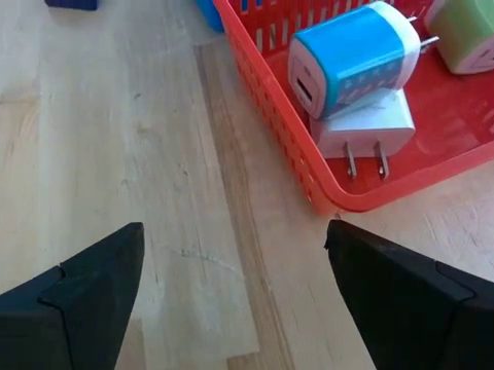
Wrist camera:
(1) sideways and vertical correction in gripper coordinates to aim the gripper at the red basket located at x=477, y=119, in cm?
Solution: right: 11.5 centimeters, then up: 2.9 centimeters
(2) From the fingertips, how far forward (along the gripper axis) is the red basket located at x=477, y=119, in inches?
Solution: 2.5 inches
